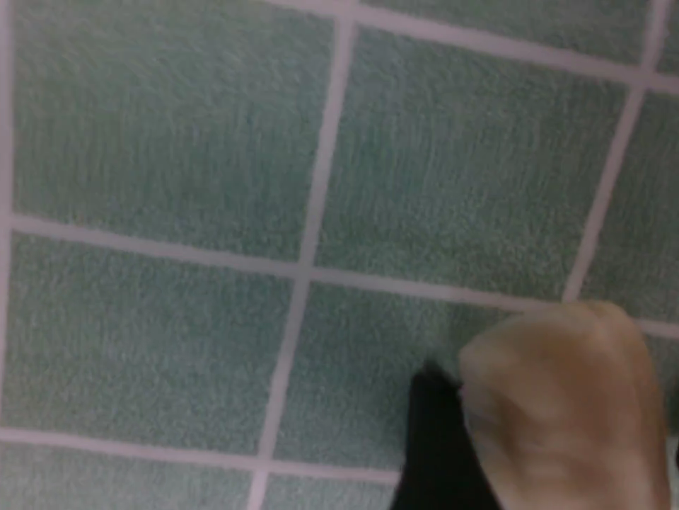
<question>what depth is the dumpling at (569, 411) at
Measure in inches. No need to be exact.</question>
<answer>approx. 4 inches</answer>
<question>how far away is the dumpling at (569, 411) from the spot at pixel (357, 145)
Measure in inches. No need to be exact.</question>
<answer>approx. 2 inches</answer>
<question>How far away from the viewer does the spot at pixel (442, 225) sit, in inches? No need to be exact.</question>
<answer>approx. 4 inches</answer>
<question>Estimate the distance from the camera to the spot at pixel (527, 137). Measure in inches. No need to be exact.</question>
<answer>approx. 4 inches</answer>
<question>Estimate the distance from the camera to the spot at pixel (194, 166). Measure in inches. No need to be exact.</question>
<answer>approx. 4 inches</answer>
